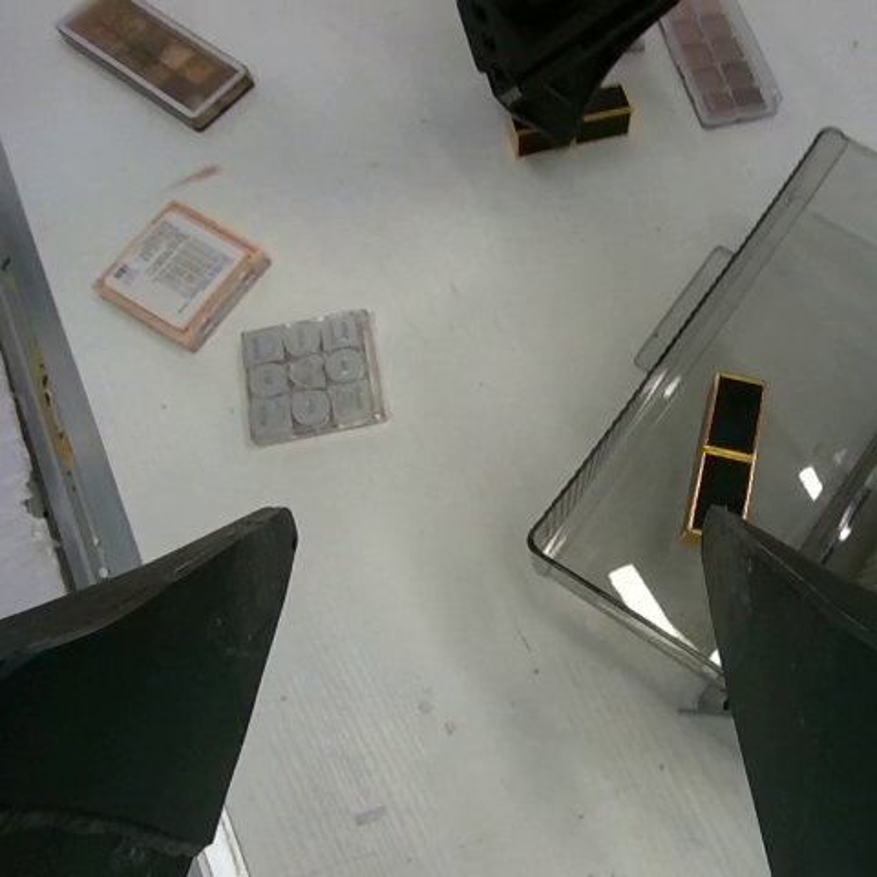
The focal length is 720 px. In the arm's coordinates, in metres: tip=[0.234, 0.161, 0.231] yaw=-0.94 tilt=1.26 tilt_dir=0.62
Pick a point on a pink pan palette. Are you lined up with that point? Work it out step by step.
Pink pan palette: pixel (718, 53)
Spot straight below the gripper: (501, 643)
Error right in the picture ≈ 0.134 m
Error up in the picture ≈ 0.372 m
Picture right, in the arm's axes = (cos(yaw), sin(yaw)) = (cos(-0.94), sin(-0.94)) = (0.590, -0.808)
Picture up, in the arm's axes = (-sin(yaw), cos(yaw)) = (0.808, 0.590)
Move = error right · picture right + error up · picture up = 0.134 · (0.590, -0.808) + 0.372 · (0.808, 0.590) = (0.380, 0.111) m
Goal = tip + move = (0.234, 0.161) + (0.380, 0.111) = (0.614, 0.272) m
Length of the move = √(0.380² + 0.111²) = 0.396 m
Lined up (within 0.02 m)? 0.396 ≥ 0.02, so no
